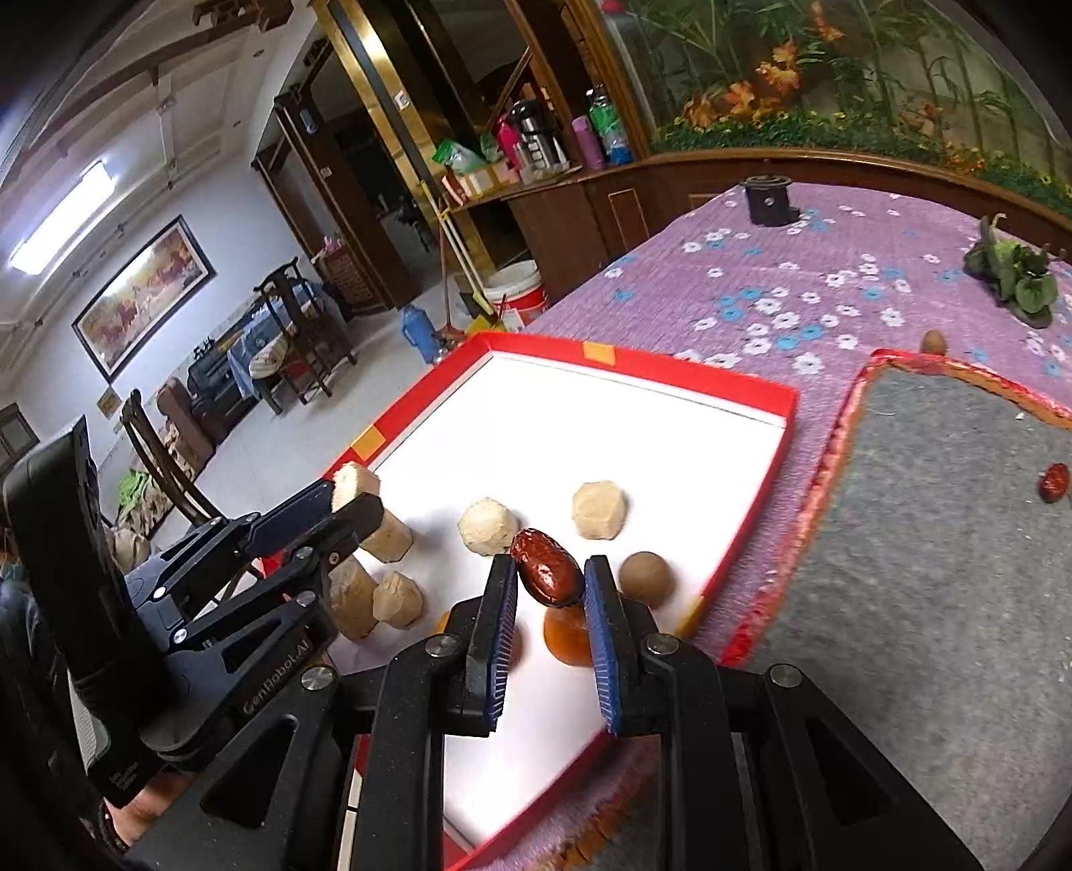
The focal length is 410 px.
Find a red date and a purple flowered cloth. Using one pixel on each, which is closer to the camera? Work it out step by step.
Red date: at (553, 579), depth ≈ 11.5 cm
Purple flowered cloth: at (794, 303), depth ≈ 28.5 cm
Depths: 11.5 < 28.5
Closer: red date
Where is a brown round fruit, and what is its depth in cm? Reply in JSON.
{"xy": [645, 579], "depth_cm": 15.3}
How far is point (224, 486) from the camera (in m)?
2.556
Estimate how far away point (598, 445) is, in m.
0.238
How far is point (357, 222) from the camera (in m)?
2.941
